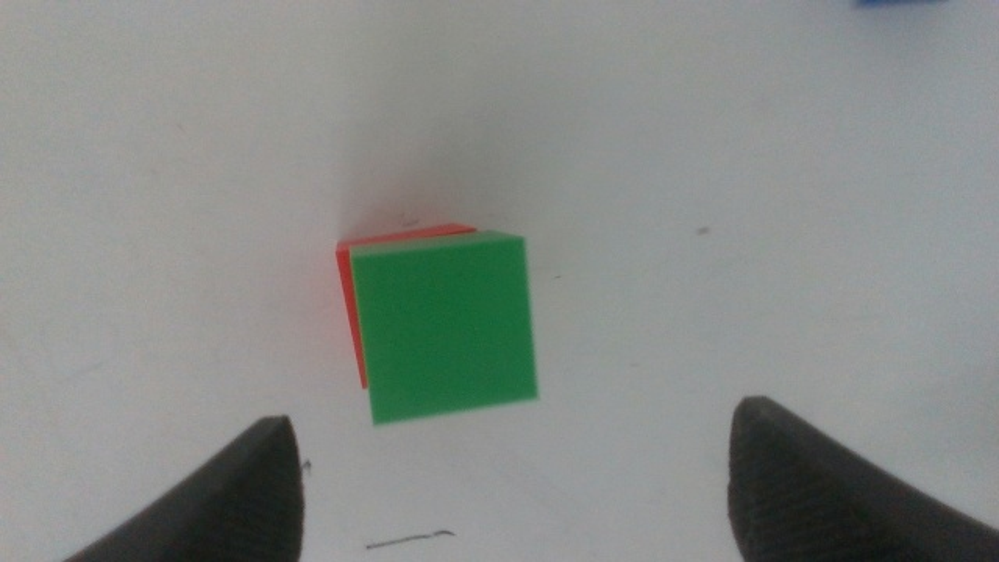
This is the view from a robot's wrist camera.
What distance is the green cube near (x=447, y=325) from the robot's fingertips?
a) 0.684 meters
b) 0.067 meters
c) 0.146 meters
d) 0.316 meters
b) 0.067 meters

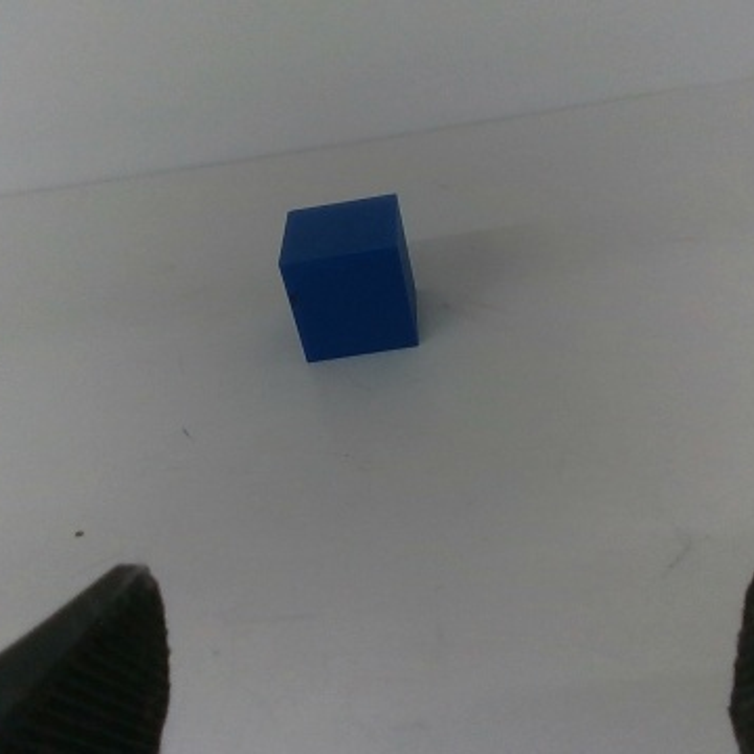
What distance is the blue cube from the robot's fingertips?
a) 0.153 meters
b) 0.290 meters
b) 0.290 meters

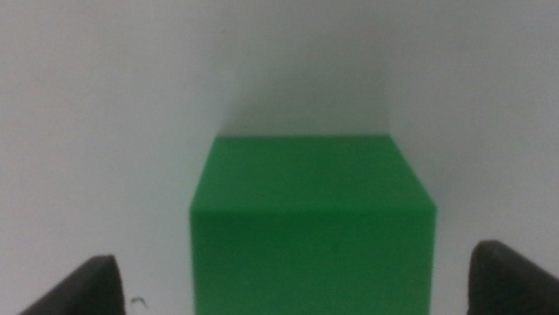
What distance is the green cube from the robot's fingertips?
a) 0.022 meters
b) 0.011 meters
b) 0.011 meters

